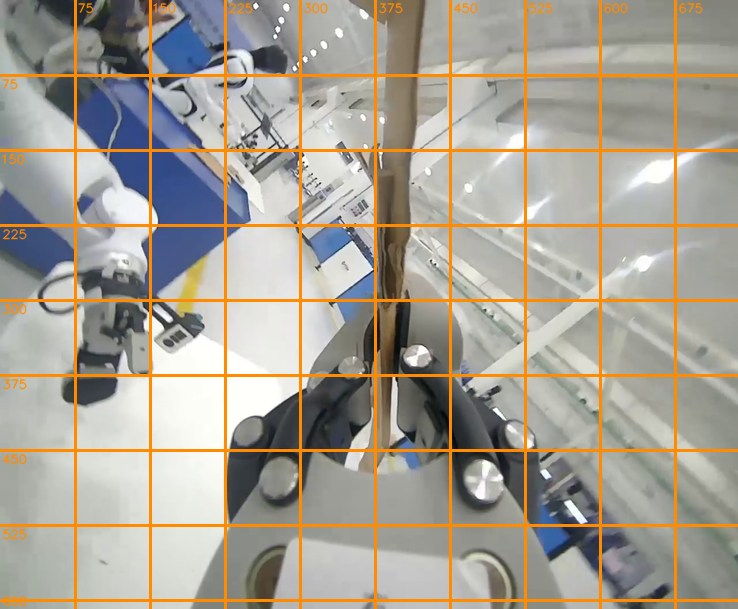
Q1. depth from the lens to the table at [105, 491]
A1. 1.0ft

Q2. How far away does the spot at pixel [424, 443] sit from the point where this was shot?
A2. 0.3ft

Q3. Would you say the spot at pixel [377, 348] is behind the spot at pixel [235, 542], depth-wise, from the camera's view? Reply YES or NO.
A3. YES

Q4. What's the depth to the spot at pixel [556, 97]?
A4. 11.7ft

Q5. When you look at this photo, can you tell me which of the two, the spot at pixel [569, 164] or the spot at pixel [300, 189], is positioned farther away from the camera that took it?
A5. the spot at pixel [300, 189]

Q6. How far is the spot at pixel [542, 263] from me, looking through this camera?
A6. 14.7ft

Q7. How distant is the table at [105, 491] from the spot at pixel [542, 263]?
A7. 16.9ft

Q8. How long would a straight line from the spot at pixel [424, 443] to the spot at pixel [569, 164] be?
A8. 15.4ft

